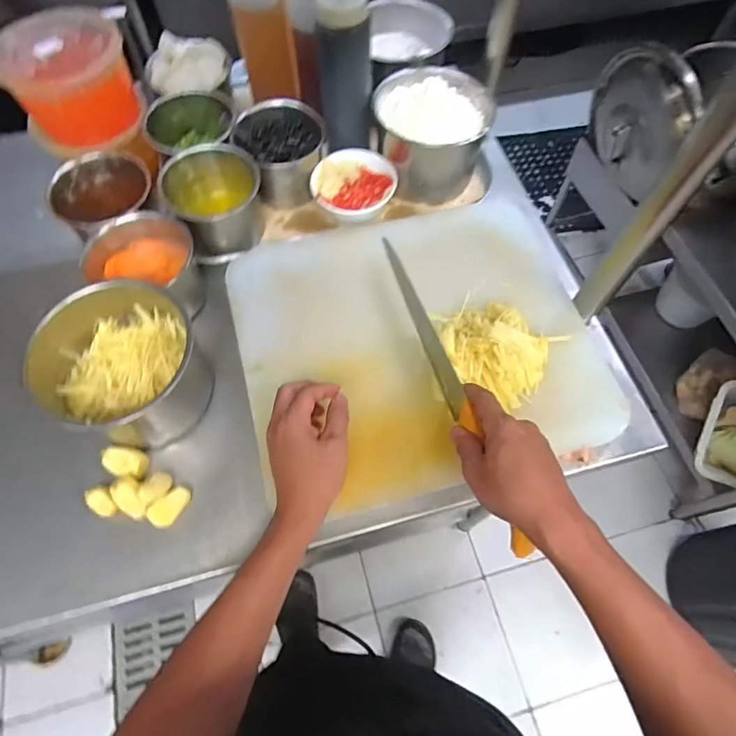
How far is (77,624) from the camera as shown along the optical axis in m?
1.168

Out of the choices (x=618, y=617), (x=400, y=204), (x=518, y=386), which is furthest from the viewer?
(x=400, y=204)

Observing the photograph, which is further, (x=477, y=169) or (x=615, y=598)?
(x=477, y=169)

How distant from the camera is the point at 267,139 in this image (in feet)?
2.155

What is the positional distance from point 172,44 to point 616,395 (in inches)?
29.71

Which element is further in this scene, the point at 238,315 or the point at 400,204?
the point at 400,204

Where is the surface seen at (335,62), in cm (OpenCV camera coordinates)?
(-3.9, -36.6, 56.9)

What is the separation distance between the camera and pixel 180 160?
0.583 m

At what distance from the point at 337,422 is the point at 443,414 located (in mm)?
120

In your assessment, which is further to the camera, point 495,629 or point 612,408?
point 495,629

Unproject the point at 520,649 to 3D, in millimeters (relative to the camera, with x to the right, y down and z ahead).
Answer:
(371, 685, 1157)

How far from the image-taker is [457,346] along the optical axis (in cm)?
51.8

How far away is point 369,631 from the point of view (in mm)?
1244

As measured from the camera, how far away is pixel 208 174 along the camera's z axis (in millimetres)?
596

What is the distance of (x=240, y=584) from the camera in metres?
0.376

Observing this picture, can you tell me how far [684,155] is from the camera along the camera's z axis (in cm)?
38.5

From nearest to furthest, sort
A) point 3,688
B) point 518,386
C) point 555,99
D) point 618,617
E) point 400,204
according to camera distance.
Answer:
point 618,617
point 518,386
point 400,204
point 3,688
point 555,99

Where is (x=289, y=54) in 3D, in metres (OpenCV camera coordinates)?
(-0.107, -0.427, 0.648)

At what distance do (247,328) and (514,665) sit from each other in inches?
43.13

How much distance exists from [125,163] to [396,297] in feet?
1.255

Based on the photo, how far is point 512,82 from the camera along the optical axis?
7.388 feet

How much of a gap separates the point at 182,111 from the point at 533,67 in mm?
2080

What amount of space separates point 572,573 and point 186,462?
15.18 inches
